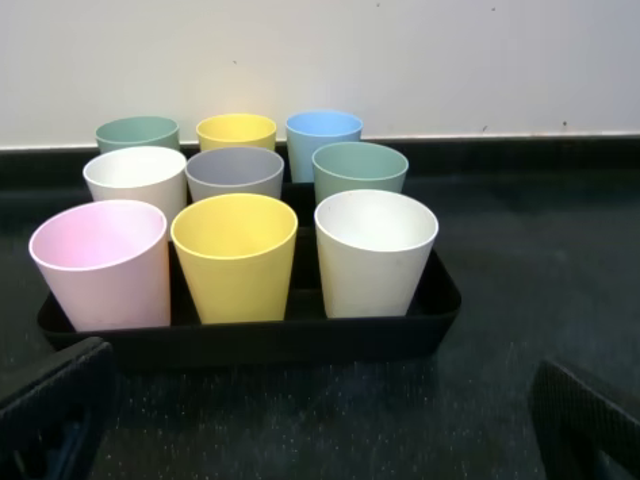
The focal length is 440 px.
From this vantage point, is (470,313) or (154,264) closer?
(154,264)

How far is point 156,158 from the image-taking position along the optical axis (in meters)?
0.35

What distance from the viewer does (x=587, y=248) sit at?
1.358 feet

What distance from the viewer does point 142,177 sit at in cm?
35.6

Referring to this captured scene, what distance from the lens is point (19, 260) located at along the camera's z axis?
0.37 meters

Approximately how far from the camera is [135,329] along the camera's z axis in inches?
9.81

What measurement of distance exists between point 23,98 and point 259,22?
25.0 cm

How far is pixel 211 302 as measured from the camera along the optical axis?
0.25 metres

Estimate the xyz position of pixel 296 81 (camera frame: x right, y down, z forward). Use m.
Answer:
(-0.024, -0.162, 0.448)

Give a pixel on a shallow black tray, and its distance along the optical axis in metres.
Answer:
[257, 340], 0.263 metres

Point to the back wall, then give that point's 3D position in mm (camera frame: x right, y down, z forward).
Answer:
[486, 52], at (172, -196, 462)

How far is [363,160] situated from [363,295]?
0.477ft

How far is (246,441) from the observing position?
23.8 cm

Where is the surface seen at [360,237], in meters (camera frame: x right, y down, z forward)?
(0.028, -0.002, 0.304)

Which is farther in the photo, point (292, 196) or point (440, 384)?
point (292, 196)

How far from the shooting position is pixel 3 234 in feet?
1.32

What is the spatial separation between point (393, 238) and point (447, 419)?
11.5cm

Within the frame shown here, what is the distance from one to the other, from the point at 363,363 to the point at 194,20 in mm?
343

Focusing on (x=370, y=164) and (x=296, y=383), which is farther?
(x=370, y=164)
